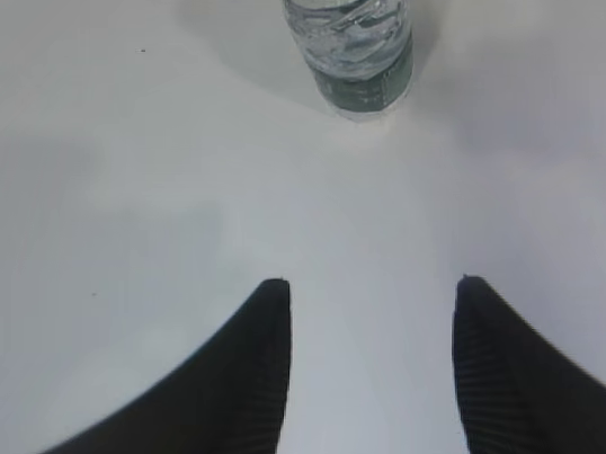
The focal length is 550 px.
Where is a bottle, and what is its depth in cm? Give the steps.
Pixel: (346, 21)
Opposite edges: (285, 17), (408, 15)
Span in the image = √((408 − 285)² + (17 − 15)²) = 123 px
Actual span ≈ 5.6 cm
Depth = focal length × actual span ÷ span in the image = 550 × 5.6 ÷ 123 = 25.0 cm
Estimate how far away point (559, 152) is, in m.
0.334
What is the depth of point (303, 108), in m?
0.358
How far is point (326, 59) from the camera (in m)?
0.257
